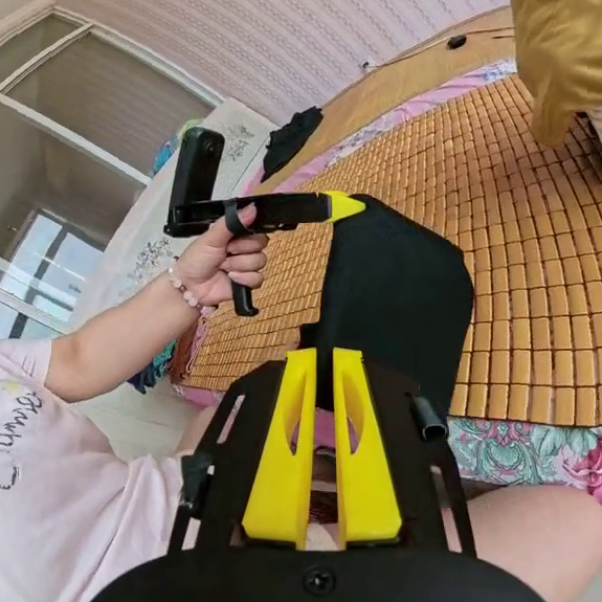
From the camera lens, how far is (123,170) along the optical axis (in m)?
1.270

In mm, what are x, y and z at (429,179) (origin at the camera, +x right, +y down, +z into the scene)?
(230, -230, 493)

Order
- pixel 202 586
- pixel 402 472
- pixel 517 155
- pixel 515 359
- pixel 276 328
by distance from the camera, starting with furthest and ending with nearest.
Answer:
pixel 276 328
pixel 517 155
pixel 515 359
pixel 402 472
pixel 202 586

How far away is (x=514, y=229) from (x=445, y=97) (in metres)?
0.540

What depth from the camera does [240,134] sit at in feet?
5.370

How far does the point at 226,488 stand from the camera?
0.061 m

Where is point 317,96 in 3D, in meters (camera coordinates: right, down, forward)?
(0.077, -1.211, 1.541)

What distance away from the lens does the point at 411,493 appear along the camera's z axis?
5.6 centimetres

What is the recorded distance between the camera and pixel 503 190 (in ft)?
1.159

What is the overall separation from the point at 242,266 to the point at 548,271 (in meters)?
0.327

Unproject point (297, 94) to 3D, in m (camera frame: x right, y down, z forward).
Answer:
(-0.038, -1.240, 1.561)

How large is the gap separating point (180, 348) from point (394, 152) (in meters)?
0.898

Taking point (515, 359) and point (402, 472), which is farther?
point (515, 359)

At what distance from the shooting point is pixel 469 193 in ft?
1.319

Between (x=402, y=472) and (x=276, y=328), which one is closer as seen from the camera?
(x=402, y=472)

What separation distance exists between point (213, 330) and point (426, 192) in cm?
75.7

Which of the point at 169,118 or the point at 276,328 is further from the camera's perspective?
the point at 169,118

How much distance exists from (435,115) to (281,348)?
0.655 m

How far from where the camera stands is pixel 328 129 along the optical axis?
1.183 metres

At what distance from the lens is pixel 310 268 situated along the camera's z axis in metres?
0.652

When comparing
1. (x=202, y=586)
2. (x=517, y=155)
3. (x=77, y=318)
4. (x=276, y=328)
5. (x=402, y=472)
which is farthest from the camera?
(x=77, y=318)

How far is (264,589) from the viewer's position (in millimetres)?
35

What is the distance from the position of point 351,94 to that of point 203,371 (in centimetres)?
139.4
